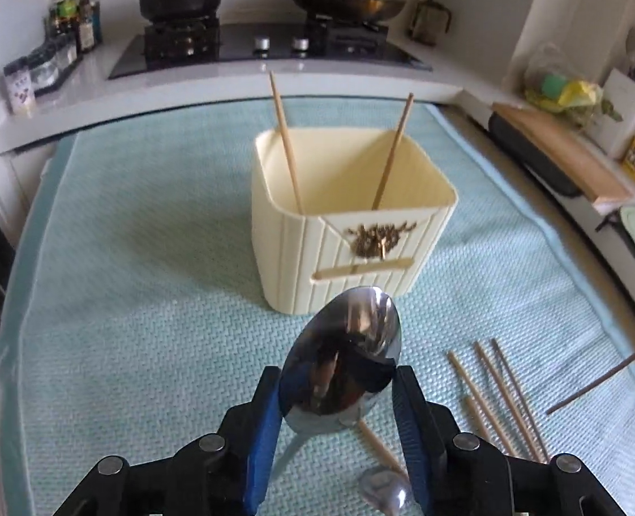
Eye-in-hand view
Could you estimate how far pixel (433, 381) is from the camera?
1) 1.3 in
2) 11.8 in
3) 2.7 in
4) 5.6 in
2) 11.8 in
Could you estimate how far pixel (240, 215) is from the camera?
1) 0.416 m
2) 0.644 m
1) 0.416 m
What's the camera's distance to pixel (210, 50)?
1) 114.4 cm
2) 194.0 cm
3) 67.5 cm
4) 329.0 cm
3) 67.5 cm
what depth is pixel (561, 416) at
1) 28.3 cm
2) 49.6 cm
1) 28.3 cm
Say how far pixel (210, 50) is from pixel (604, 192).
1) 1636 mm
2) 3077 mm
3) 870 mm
3) 870 mm
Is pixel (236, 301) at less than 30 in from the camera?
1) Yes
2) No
1) Yes
